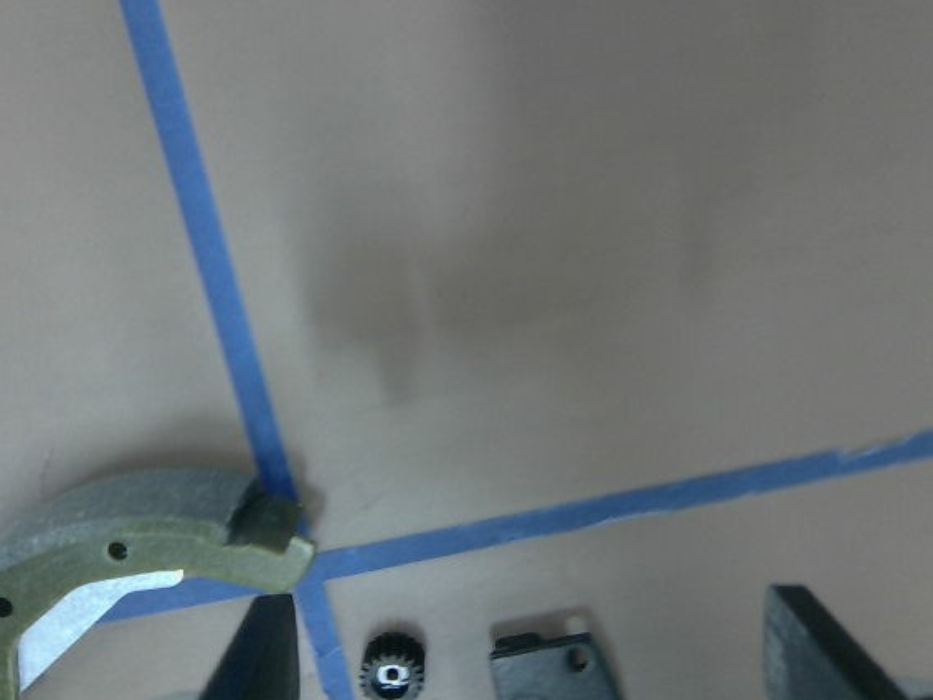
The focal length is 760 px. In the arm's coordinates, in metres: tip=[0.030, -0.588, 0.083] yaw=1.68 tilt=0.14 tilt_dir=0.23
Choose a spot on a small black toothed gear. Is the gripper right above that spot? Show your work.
Small black toothed gear: pixel (392, 662)
Going straight down, the gripper lands at: (500, 452)
Offset right in the image ≈ -0.037 m
Offset up in the image ≈ -0.069 m
Image right, in the arm's axes = (cos(yaw), sin(yaw)) = (cos(1.68), sin(1.68)) = (-0.109, 0.994)
Image up, in the arm's axes = (-sin(yaw), cos(yaw)) = (-0.994, -0.109)
Move = offset right × image right + offset up × image up = -0.037 × (-0.109, 0.994) + (-0.069) × (-0.994, -0.109) = (0.073, -0.029) m
New position = tip + move = (0.030, -0.588) + (0.073, -0.029) = (0.103, -0.617) m
Distance to move = √(0.073² + (-0.029)²) = 0.079 m
Lined up (within 0.02 m)? 0.079 ≥ 0.02, so no
